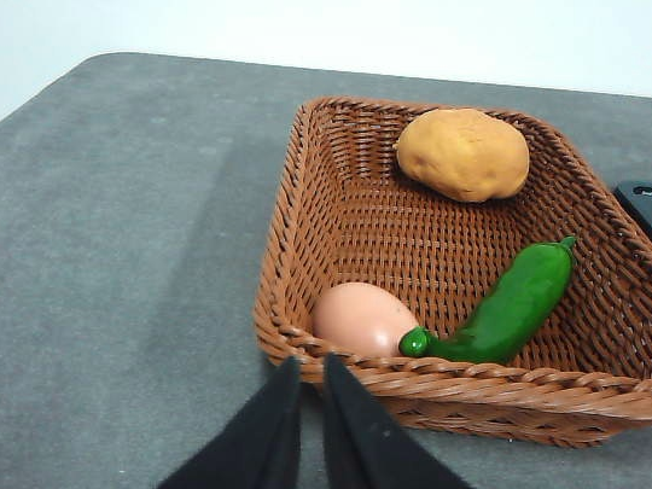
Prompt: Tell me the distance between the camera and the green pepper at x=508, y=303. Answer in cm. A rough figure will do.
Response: Around 28 cm.

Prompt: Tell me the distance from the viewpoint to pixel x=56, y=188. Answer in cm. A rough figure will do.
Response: Around 40 cm.

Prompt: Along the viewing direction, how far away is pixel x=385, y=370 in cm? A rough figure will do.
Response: Around 20 cm.

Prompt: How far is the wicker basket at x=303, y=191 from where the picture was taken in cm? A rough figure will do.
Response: Around 31 cm.

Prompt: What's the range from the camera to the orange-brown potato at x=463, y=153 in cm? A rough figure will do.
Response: Around 37 cm.

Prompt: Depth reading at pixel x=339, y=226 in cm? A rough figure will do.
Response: Around 37 cm.

